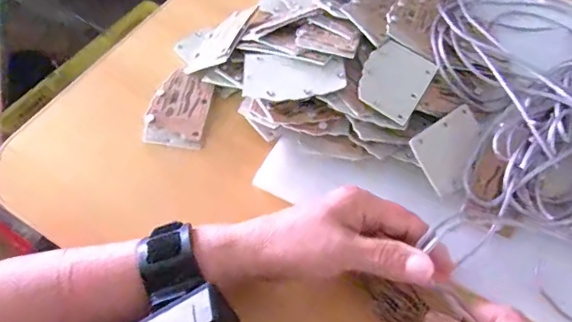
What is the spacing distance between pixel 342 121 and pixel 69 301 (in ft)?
0.77

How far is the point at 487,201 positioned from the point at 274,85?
0.20 meters

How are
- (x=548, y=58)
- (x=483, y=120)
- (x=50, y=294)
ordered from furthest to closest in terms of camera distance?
(x=548, y=58) > (x=483, y=120) > (x=50, y=294)

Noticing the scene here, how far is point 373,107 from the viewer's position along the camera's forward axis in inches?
14.27

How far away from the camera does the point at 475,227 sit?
0.34 m

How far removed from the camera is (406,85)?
38.1 cm

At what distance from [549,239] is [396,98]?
0.532 feet

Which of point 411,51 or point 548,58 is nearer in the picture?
point 411,51

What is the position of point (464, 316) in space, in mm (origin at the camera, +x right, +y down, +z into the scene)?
(107, 92, 263)

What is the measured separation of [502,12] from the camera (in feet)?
1.57

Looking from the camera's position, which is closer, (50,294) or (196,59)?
(50,294)

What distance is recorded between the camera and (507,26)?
470 millimetres

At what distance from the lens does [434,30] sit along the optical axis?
0.42 meters

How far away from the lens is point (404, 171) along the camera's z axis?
0.36 metres

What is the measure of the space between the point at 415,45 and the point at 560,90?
0.14 metres

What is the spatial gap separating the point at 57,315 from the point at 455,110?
1.116 ft

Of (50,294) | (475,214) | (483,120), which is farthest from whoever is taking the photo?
(483,120)

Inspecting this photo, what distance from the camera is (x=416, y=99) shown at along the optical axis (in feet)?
1.23

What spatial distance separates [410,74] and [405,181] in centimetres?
9.8

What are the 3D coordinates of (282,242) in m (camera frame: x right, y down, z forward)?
(-0.002, 0.051, 0.276)

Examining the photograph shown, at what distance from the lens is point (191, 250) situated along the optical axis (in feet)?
0.93

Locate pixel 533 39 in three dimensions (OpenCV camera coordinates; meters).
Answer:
(0.260, -0.128, 0.463)
